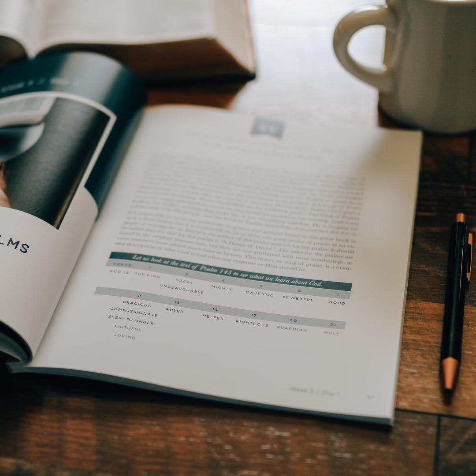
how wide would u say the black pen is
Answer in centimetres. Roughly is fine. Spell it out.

one centimetre

